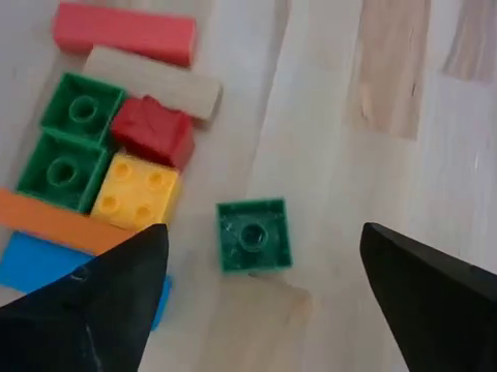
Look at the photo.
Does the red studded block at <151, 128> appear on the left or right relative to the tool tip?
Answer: left
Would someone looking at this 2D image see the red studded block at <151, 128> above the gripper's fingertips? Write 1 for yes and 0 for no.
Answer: 1
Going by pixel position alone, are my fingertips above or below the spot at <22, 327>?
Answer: above
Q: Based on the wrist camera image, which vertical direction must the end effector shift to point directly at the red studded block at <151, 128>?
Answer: up
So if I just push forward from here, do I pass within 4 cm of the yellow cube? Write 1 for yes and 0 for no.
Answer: 0
